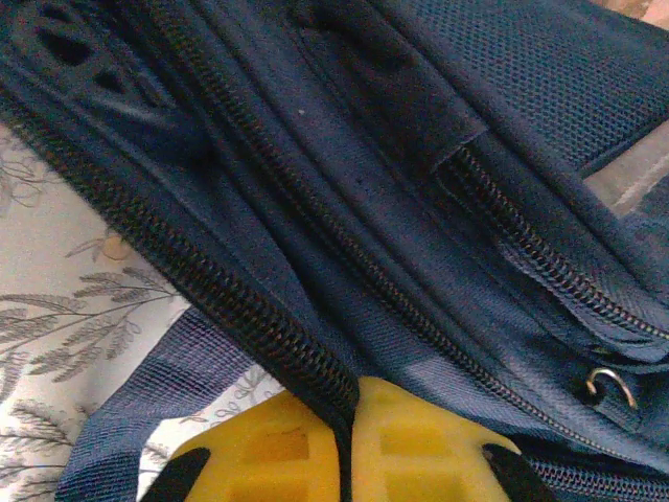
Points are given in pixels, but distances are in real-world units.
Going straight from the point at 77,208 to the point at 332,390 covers 141 mm.
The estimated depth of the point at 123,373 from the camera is 159 mm.
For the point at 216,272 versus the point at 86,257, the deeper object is the point at 86,257.
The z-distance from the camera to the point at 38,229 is 149 mm.
